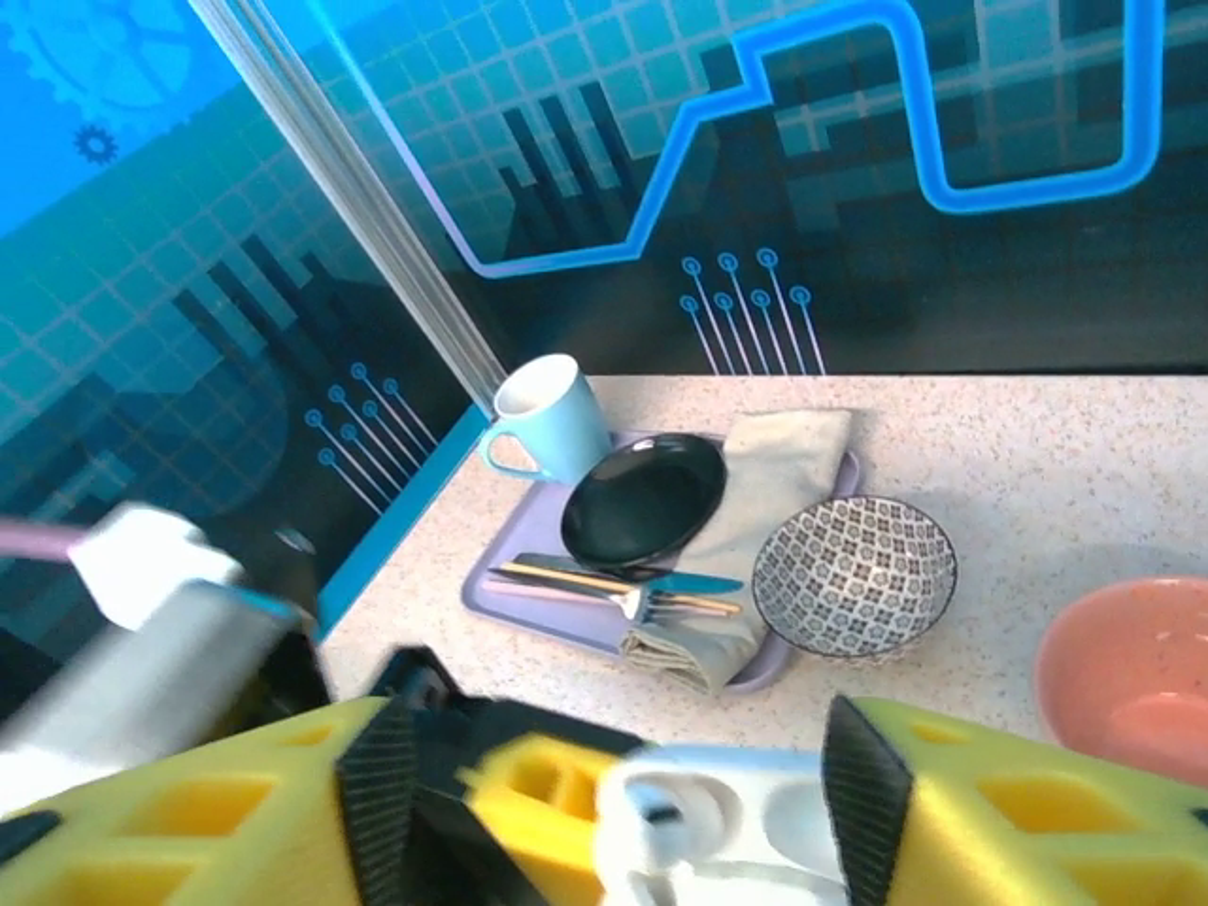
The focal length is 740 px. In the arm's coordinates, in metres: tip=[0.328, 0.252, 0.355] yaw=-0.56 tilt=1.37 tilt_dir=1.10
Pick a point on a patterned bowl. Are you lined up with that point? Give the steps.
Patterned bowl: pixel (854, 576)
Spot straight below the gripper: (751, 896)
Error right in the image ≈ 0.032 m
Error up in the image ≈ 0.281 m
Image right, in the arm's axes = (cos(yaw), sin(yaw)) = (cos(-0.56), sin(-0.56)) = (0.847, -0.531)
Image up, in the arm's axes = (-sin(yaw), cos(yaw)) = (0.531, 0.847)
Move = error right * image right + error up * image up = 0.032 * (0.847, -0.531) + 0.281 * (0.531, 0.847) = (0.176, 0.221) m
Target = tip + move = (0.328, 0.252) + (0.176, 0.221) = (0.504, 0.473) m
Distance to move = sqrt(0.176^2 + 0.221^2) = 0.283 m
Lined up (within 0.02 m)? 0.283 >= 0.02, so no
